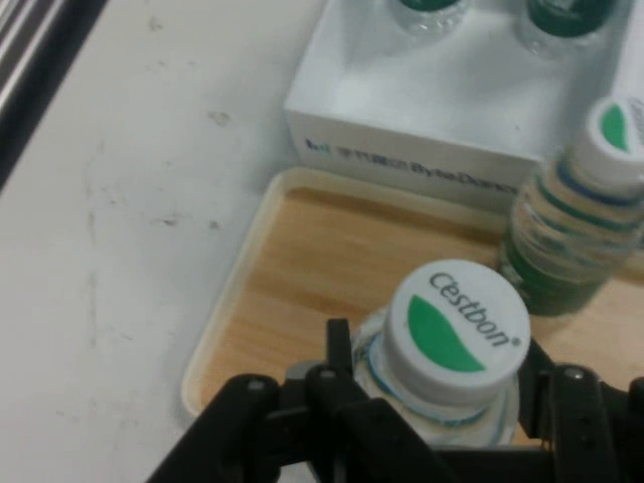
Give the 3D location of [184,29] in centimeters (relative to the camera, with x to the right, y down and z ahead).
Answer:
(-12.3, -18.8, 54.5)

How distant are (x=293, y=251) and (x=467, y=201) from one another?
0.422ft

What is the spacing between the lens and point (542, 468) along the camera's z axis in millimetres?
107

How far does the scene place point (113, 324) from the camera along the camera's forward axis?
1.469ft

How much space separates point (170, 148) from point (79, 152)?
80 mm

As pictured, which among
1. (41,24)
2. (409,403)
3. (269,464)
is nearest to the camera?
(269,464)

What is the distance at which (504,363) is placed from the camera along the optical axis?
0.453ft

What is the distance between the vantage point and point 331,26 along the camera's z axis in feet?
1.451

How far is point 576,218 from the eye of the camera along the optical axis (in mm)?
277

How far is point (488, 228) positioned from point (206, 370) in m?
0.218

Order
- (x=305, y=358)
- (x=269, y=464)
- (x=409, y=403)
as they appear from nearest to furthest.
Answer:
(x=269, y=464)
(x=409, y=403)
(x=305, y=358)

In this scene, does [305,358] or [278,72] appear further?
[278,72]

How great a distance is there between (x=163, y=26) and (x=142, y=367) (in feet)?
1.007

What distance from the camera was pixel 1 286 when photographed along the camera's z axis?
0.477 m

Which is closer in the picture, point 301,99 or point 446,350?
point 446,350

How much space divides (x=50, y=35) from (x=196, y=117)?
0.184m

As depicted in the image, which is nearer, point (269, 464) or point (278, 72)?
point (269, 464)

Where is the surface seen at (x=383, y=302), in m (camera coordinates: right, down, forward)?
(0.042, 0.042, 0.417)

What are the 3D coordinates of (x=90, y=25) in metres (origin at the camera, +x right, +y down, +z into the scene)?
(-0.217, -0.201, 0.574)

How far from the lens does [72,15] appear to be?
1.909ft

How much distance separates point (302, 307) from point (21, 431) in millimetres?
214

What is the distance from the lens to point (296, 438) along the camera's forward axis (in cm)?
13.0

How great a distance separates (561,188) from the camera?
0.271 meters
